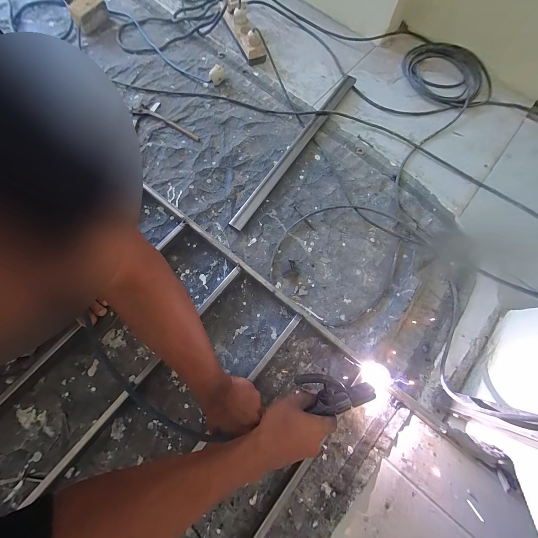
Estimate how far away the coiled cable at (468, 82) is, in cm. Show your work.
Opposite edges: (402, 61), (491, 88)
Actual size ≈ 28.5 cm
Apparent size = √((491 − 402)² + (88 − 61)²) = 93 px
Focal length ≈ 230 px
Depth = focal length × actual size / apparent size = 230 × 28.5 / 93 = 70.5 cm
